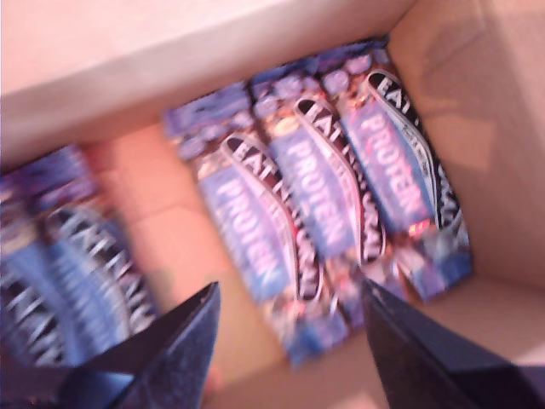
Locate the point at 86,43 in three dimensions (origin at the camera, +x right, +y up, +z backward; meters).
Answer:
(-0.056, 0.048, -0.113)

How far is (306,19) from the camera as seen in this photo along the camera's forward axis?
0.147 metres

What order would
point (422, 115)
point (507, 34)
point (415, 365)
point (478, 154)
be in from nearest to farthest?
point (415, 365), point (507, 34), point (478, 154), point (422, 115)

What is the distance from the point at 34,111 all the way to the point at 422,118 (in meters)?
0.175

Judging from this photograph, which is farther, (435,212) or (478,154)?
(435,212)

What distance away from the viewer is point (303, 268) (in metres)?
0.193

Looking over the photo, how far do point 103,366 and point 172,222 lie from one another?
12.8cm

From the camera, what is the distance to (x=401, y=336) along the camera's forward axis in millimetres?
98

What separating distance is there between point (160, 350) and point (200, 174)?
0.374 feet

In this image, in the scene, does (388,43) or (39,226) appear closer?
(39,226)

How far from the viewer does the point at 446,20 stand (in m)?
0.157

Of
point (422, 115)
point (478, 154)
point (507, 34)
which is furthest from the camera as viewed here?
point (422, 115)

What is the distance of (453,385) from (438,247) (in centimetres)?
14.3

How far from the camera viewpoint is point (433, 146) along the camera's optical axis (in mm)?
205

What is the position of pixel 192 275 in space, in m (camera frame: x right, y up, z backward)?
(-0.045, -0.035, -0.202)

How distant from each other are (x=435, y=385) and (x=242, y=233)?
121 millimetres

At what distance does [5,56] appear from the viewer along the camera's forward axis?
108 millimetres

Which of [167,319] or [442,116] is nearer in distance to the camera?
[167,319]

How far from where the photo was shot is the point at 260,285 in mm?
190

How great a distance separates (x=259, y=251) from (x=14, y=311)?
4.38 inches

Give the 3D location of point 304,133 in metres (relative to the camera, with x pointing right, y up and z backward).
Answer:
(0.013, 0.039, -0.195)

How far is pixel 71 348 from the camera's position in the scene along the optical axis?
17.7cm

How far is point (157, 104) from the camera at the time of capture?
174 mm
